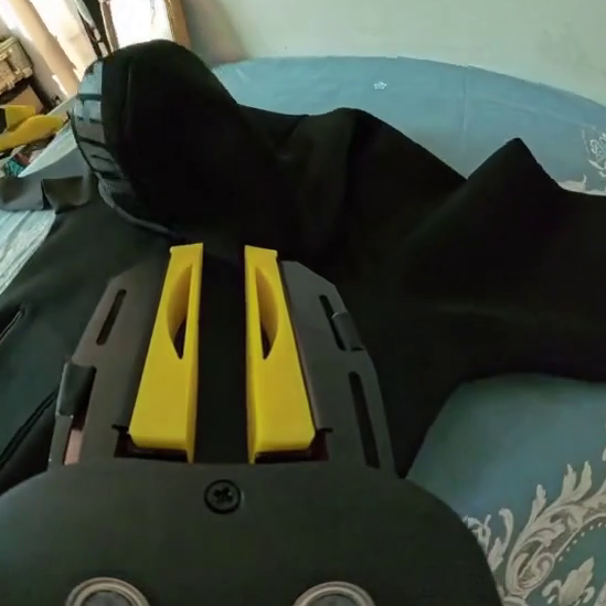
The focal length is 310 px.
> Please tell me the depth of pixel x=275, y=380 as seen from the camera.
[1] 148 millimeters
[2] 75 millimeters
2
> From the camera, how far is pixel x=268, y=80?
[1] 513 millimeters
[2] 1073 millimeters
1
> How far is pixel x=268, y=80 to pixel x=222, y=72?
[1] 188 millimeters
[2] 270 millimeters
1
> Please estimate how far pixel x=218, y=36 lies from pixel x=439, y=426.
[1] 889 millimeters
[2] 312 millimeters
[3] 527 millimeters
1
> Depth of pixel x=439, y=426 from the viewer?
[1] 358 millimeters
[2] 1071 millimeters
[3] 207 millimeters
[4] 619 millimeters
3
> Does pixel x=222, y=72 lie farther from the camera than pixel x=350, y=91?
[1] Yes
[2] No
1
> Depth reading at pixel x=235, y=13?
[1] 512 millimeters
[2] 177 millimeters
[3] 104 millimeters
[4] 301 millimeters
1
> How far away from the viewer does pixel x=218, y=36 sit?
[1] 6124 millimeters
[2] 583 millimeters
[3] 1277 millimeters
[4] 2796 millimeters
2
